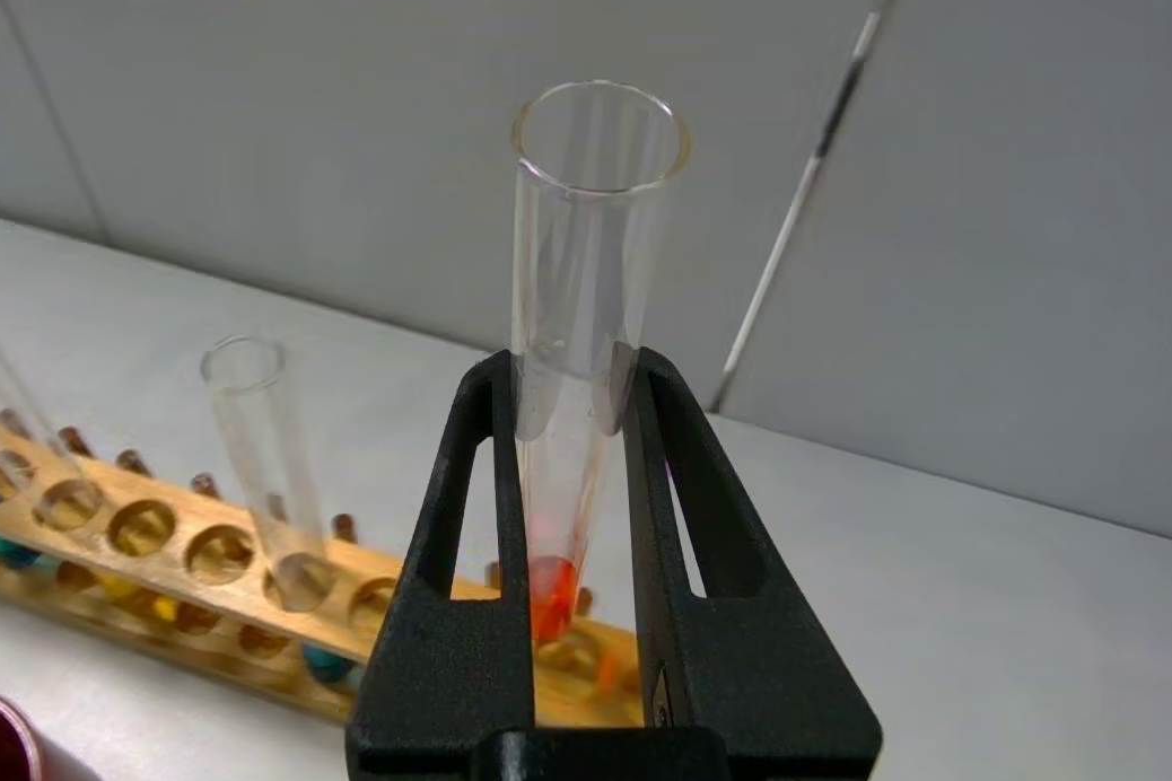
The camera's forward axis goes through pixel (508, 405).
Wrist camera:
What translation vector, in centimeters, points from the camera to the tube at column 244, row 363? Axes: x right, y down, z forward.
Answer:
(-5.8, -0.9, 16.2)
